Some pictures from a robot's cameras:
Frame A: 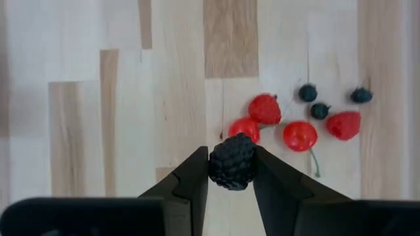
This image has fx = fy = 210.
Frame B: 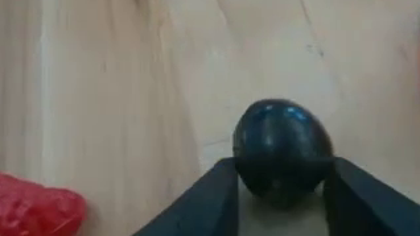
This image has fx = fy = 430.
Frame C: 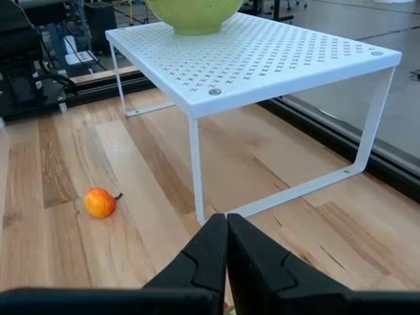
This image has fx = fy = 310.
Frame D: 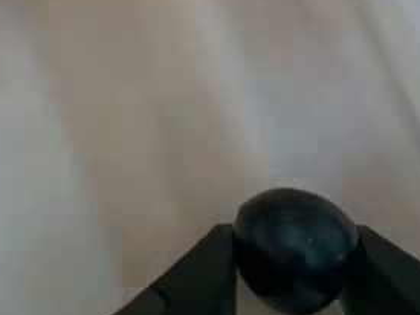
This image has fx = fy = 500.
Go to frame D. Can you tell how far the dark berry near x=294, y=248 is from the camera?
Roughly 9 centimeters.

